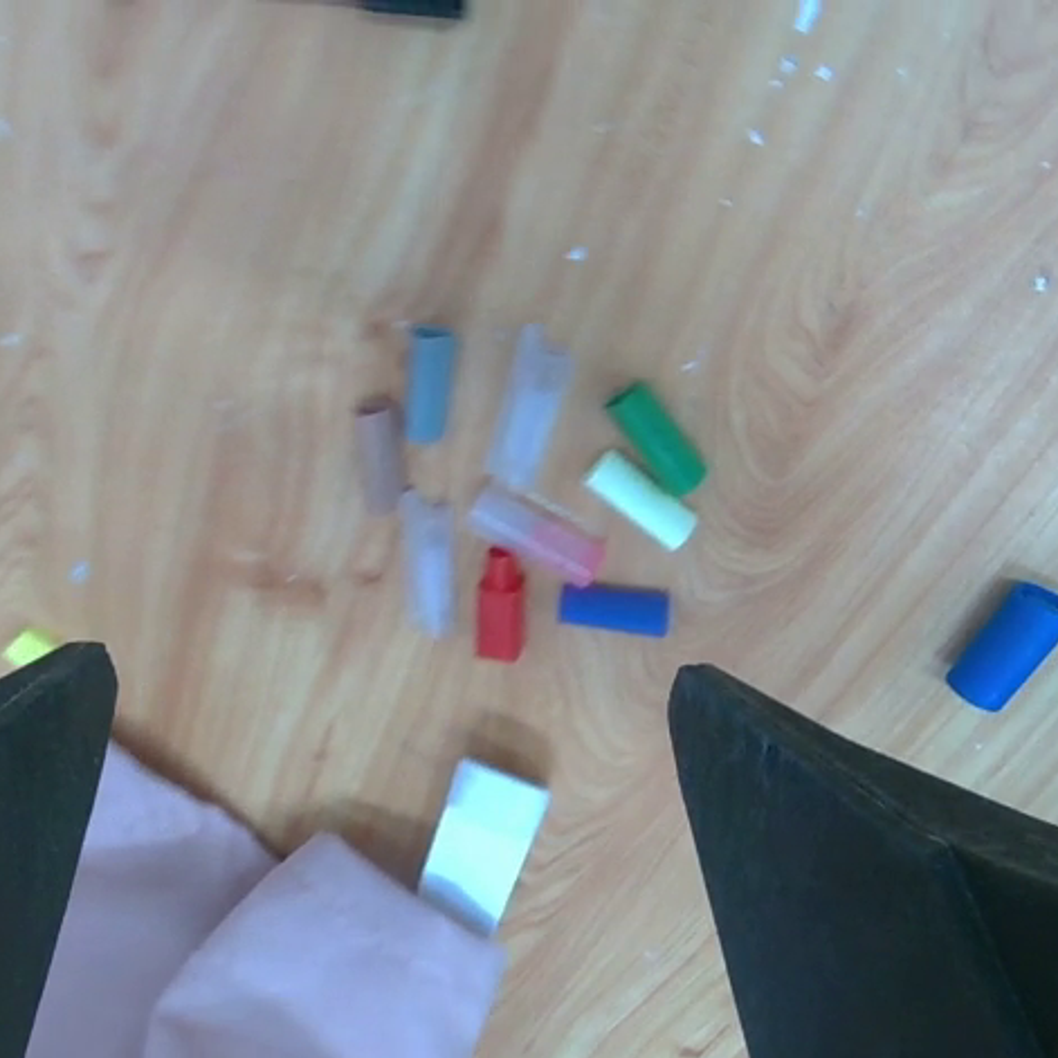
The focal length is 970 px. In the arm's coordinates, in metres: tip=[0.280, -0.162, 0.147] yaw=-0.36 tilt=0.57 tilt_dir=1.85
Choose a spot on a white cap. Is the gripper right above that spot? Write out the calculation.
White cap: at (621, 484)
Spot straight below the gripper: (568, 431)
Gap right in the image ≈ 0.016 m
Gap up in the image ≈ -0.010 m
Image right, in the arm's axes = (cos(yaw), sin(yaw)) = (cos(-0.36), sin(-0.36)) = (0.936, -0.352)
Image up, in the arm's axes = (-sin(yaw), cos(yaw)) = (0.352, 0.936)
Move = gap right · image right + gap up · image up = 0.016 · (0.936, -0.352) + (-0.010) · (0.352, 0.936) = (0.011, -0.015) m
New position = tip + move = (0.280, -0.162) + (0.011, -0.015) = (0.291, -0.177) m
Length of the move = √(0.011² + (-0.015)²) = 0.019 m
Lined up (within 0.02 m)? 0.019 < 0.02, so yes
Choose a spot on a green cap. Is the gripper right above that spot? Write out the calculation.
Green cap: at (661, 443)
Spot straight below the gripper: (568, 431)
Gap right in the image ≈ 0.025 m
Gap up in the image ≈ 0.002 m
Image right, in the arm's axes = (cos(yaw), sin(yaw)) = (cos(-0.36), sin(-0.36)) = (0.936, -0.352)
Image up, in the arm's axes = (-sin(yaw), cos(yaw)) = (0.352, 0.936)
Move = gap right · image right + gap up · image up = 0.025 · (0.936, -0.352) + 0.002 · (0.352, 0.936) = (0.024, -0.007) m
New position = tip + move = (0.280, -0.162) + (0.024, -0.007) = (0.304, -0.169) m
Length of the move = √(0.024² + (-0.007)²) = 0.025 m
Lined up (within 0.02 m)? 0.025 ≥ 0.02, so no
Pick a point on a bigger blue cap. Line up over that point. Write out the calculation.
Bigger blue cap: at (1029, 618)
Spot straight below the gripper: (568, 431)
Gap right in the image ≈ 0.116 m
Gap up in the image ≈ -0.030 m
Image right, in the arm's axes = (cos(yaw), sin(yaw)) = (cos(-0.36), sin(-0.36)) = (0.936, -0.352)
Image up, in the arm's axes = (-sin(yaw), cos(yaw)) = (0.352, 0.936)
Move = gap right · image right + gap up · image up = 0.116 · (0.936, -0.352) + (-0.030) · (0.352, 0.936) = (0.098, -0.069) m
New position = tip + move = (0.280, -0.162) + (0.098, -0.069) = (0.378, -0.231) m
Length of the move = √(0.098² + (-0.069)²) = 0.120 m
Lined up to begin with (within 0.02 m)? 0.120 ≥ 0.02, so no
